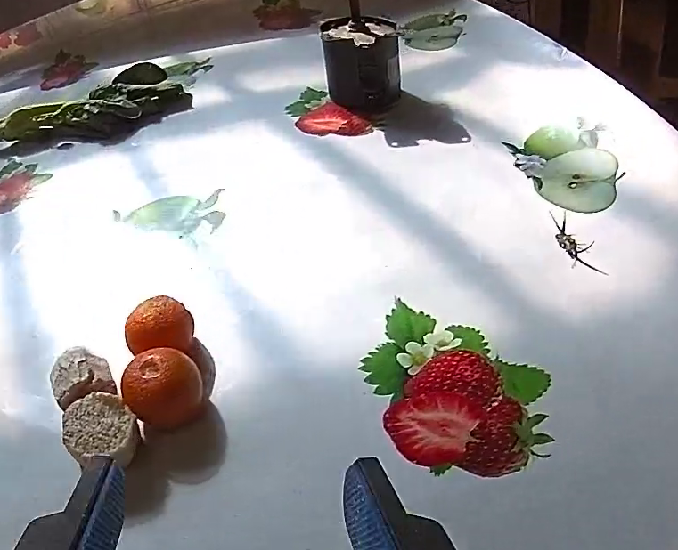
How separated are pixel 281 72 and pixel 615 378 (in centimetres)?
38.3

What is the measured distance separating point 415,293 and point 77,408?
161 mm

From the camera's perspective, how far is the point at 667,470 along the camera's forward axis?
182mm

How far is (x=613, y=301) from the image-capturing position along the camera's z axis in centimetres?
24.9

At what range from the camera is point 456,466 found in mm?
194

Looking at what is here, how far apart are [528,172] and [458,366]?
163 millimetres

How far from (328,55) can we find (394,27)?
0.190 feet

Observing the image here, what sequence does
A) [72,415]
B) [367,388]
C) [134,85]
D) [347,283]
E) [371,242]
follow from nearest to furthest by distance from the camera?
1. [72,415]
2. [367,388]
3. [347,283]
4. [371,242]
5. [134,85]

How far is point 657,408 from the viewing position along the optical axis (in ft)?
0.67

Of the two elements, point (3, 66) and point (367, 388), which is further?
point (3, 66)

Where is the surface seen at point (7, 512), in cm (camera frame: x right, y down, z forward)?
(-13.6, 9.9, 18.2)

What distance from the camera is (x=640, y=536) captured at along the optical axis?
165 mm

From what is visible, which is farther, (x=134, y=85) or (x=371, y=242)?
(x=134, y=85)

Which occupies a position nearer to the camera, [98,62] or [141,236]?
[141,236]

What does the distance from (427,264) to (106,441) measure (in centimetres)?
17.3

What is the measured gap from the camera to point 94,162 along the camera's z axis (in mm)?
386

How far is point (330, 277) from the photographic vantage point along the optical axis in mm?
273

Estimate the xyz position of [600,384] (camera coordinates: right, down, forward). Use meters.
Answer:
(0.116, 0.044, 0.215)

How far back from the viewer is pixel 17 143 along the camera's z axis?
0.44m

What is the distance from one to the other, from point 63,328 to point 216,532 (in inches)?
5.67

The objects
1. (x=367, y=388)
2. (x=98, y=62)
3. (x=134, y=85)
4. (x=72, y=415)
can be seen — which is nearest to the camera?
(x=72, y=415)

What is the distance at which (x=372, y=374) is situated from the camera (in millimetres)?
228

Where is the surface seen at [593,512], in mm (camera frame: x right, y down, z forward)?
(99, 83, 175)
